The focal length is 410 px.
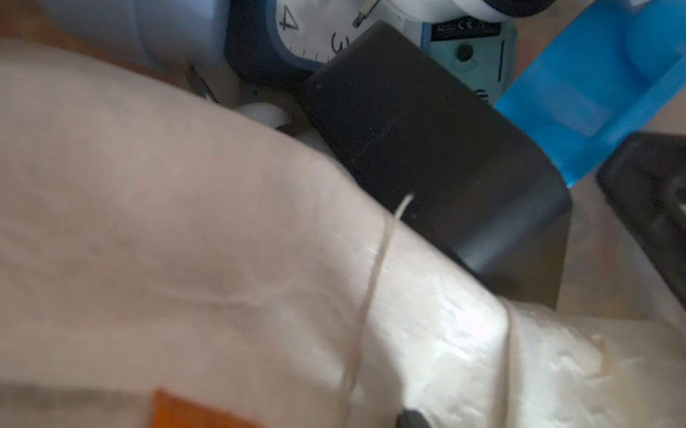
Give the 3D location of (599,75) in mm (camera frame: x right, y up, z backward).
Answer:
(91, 47, -155)

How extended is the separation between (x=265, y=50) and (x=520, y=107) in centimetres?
10.3

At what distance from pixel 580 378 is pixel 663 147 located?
0.058 metres

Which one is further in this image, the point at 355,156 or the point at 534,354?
the point at 355,156

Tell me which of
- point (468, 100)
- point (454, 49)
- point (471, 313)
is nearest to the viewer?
point (471, 313)

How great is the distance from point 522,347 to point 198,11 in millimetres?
109

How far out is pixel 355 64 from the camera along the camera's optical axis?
0.472ft

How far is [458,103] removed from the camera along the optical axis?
12.4 cm

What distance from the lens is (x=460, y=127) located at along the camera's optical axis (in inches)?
4.73

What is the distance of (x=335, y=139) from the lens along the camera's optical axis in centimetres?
13.6

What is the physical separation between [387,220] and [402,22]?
138mm

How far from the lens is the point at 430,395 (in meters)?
0.095

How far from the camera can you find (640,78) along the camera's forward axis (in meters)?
0.149

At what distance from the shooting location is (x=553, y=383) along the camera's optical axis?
10.4 cm

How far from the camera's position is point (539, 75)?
0.165 metres

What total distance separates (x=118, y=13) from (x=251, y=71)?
8.4 cm

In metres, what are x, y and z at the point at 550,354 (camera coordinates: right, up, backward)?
(0.051, -0.033, -0.108)

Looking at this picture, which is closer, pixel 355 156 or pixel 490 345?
pixel 490 345

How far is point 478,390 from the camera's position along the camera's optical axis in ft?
0.326

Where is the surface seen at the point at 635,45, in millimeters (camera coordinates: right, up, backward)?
(99, 54, -148)

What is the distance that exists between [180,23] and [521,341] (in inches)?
4.37

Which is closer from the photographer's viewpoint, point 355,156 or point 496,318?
point 496,318

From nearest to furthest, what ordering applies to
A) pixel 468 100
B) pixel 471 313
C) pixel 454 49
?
1. pixel 471 313
2. pixel 468 100
3. pixel 454 49
